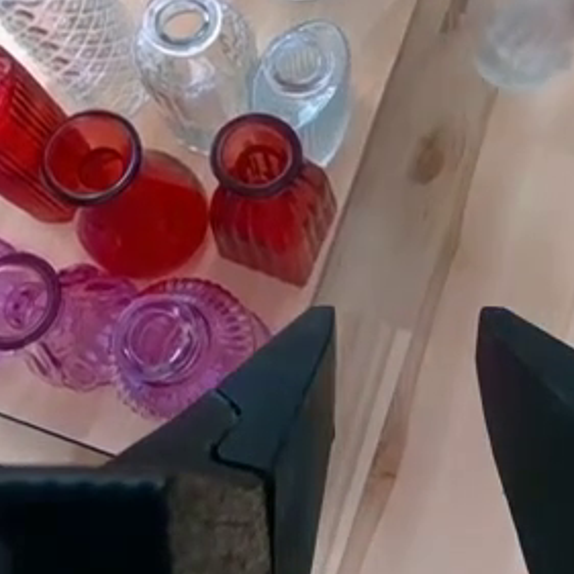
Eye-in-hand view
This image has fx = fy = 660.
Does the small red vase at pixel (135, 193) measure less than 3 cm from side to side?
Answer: no
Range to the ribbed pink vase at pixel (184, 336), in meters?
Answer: 0.238 m
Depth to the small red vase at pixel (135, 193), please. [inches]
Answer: 12.0 in
